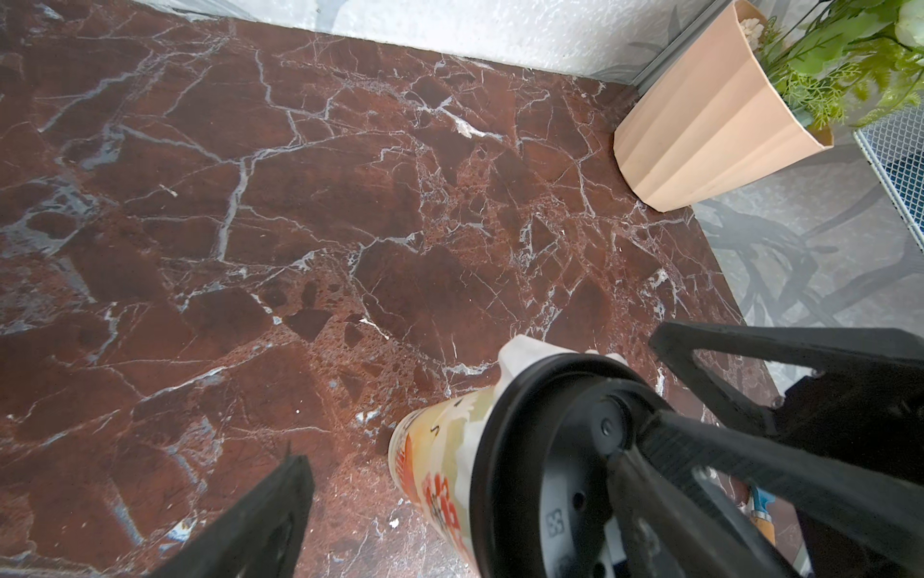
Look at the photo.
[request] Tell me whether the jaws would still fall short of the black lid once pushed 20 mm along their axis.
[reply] nope
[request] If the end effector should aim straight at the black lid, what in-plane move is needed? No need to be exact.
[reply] right: 32 mm / up: 12 mm
